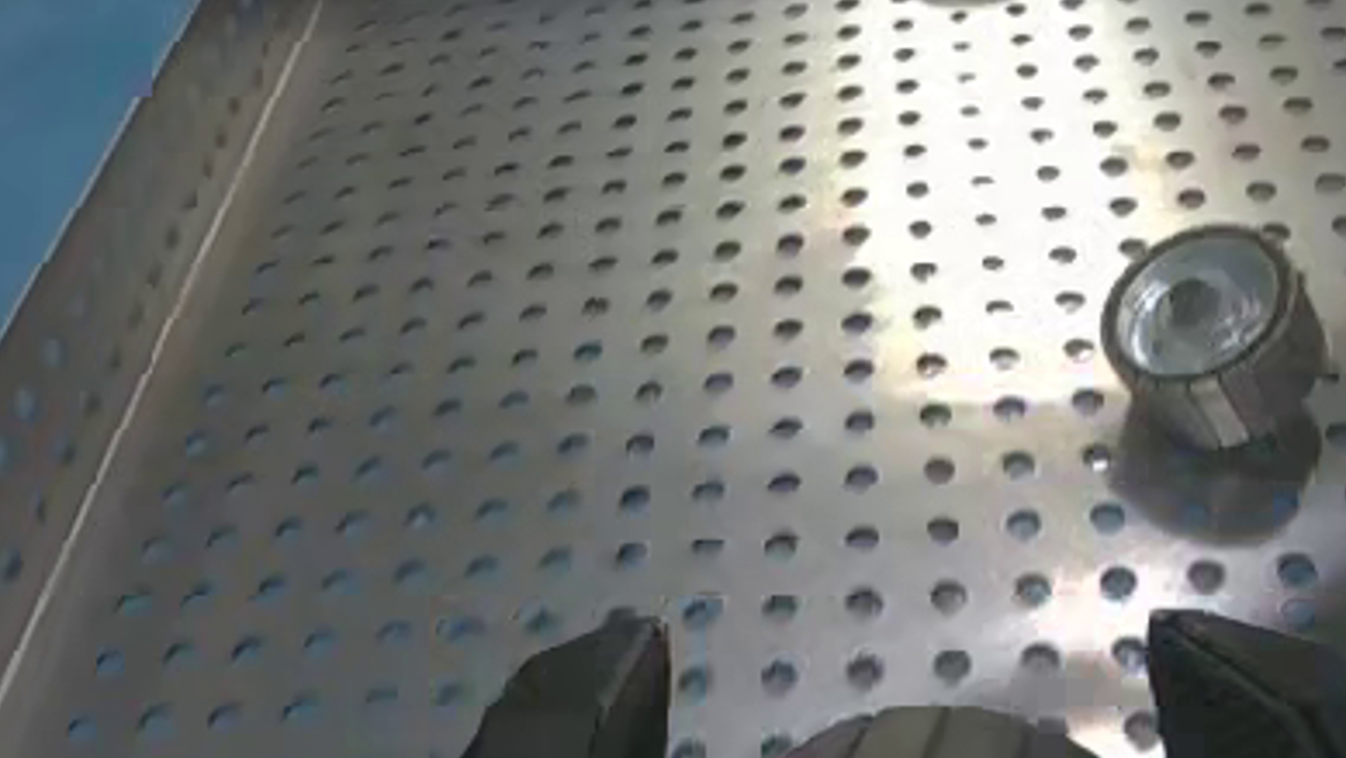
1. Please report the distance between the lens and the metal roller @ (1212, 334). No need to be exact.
Close to 9 inches.
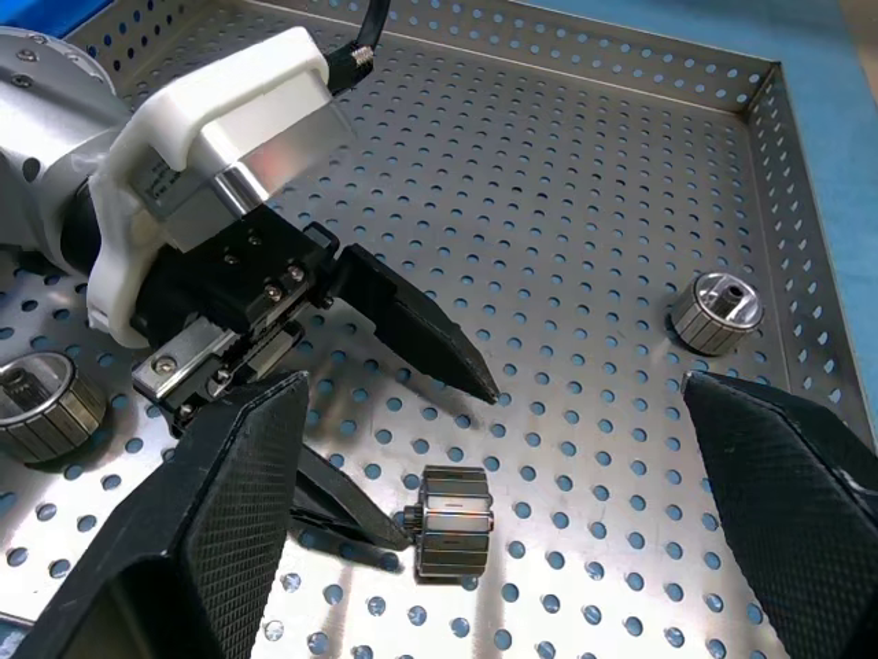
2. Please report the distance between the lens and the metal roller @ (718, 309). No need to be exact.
Close to 10 inches.
